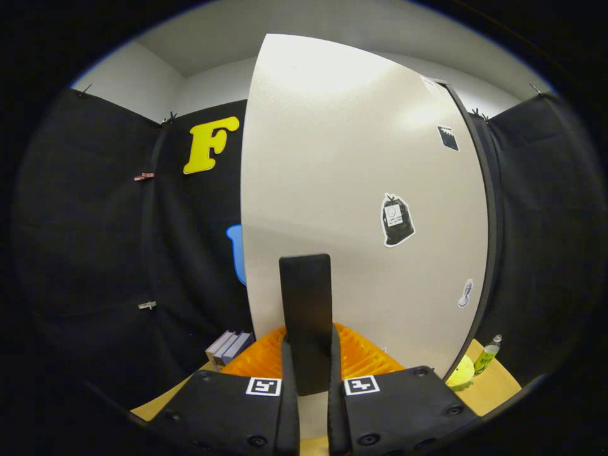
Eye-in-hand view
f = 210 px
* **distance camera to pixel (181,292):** 79.4 cm
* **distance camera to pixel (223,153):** 84.1 cm
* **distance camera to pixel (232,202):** 82.9 cm
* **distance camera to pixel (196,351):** 75.8 cm
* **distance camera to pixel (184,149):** 86.1 cm
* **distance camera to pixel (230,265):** 81.5 cm
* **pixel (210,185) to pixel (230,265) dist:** 40.9 cm
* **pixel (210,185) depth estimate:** 84.1 cm
